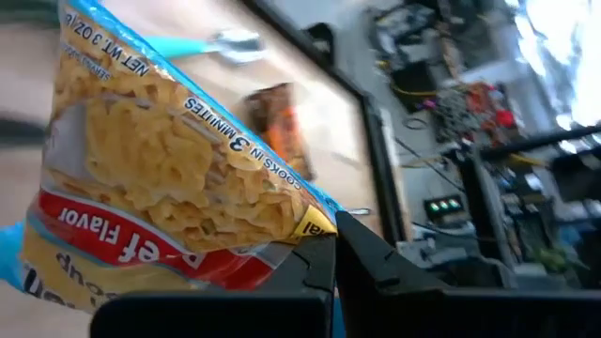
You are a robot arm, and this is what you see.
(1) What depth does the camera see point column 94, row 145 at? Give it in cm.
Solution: The depth is 9.1cm.
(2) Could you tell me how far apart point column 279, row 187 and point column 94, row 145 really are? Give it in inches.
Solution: About 2.2in, straight-line.
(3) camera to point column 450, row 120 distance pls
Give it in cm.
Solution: 486.0cm.
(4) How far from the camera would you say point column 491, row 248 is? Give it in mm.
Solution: 899mm.
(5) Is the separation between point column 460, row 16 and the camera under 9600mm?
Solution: Yes
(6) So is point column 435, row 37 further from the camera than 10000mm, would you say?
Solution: No
